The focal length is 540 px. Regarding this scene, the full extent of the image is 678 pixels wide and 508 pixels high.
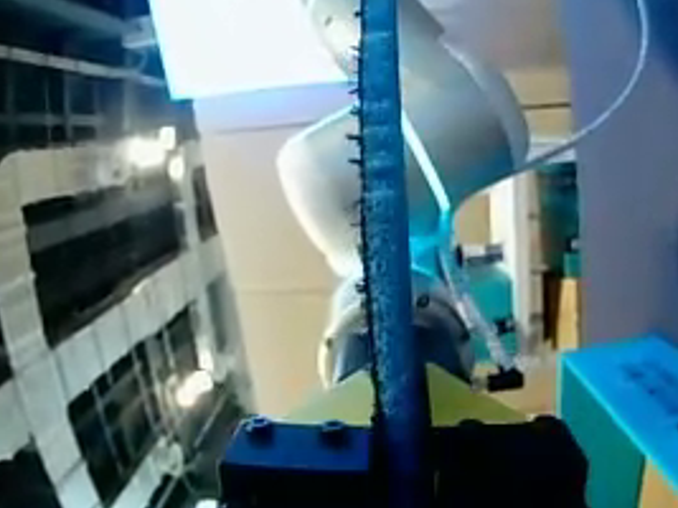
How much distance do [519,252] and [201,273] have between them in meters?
4.555

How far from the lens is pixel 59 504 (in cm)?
375.6

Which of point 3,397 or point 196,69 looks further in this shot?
point 3,397

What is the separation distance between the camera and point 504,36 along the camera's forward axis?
1.920 m

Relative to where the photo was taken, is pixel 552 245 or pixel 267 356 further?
pixel 267 356

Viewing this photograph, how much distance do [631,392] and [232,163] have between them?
199.5cm

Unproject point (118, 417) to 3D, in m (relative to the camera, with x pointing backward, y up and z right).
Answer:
(-4.608, -1.589, -2.079)

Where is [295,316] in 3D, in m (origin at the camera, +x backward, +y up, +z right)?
(-2.528, -0.296, -0.205)

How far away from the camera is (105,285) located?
4499mm

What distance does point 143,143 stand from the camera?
4.937m

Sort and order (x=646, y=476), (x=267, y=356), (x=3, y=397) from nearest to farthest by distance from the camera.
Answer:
(x=646, y=476), (x=267, y=356), (x=3, y=397)

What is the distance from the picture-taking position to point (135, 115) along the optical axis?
188.11 inches

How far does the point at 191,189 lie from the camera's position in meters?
5.517

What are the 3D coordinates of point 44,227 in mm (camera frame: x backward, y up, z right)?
(-3821, 119, -2346)

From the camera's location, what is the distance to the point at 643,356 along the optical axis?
55.2 cm

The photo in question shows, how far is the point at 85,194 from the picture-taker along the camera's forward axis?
424.0 cm

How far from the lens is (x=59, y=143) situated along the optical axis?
12.839ft

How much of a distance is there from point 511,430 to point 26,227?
170.19 inches

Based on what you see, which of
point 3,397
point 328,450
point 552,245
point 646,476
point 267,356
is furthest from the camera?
point 3,397

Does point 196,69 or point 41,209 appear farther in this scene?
point 41,209

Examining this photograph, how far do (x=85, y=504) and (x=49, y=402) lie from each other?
1035 mm

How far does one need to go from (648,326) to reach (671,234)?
149 mm

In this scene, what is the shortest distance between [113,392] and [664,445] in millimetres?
4929
